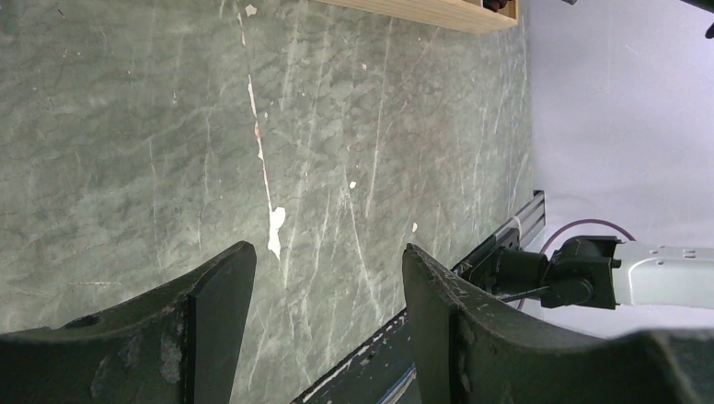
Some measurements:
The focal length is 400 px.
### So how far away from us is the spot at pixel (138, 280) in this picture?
Somewhere near 18.7cm.

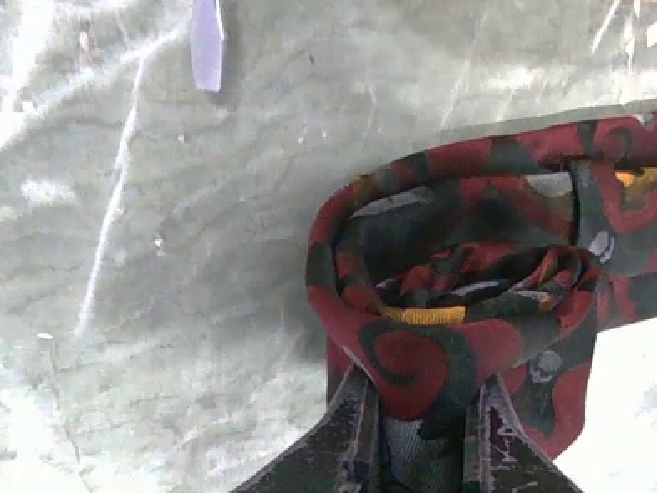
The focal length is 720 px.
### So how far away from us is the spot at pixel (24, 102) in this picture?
Somewhere near 14.8cm.

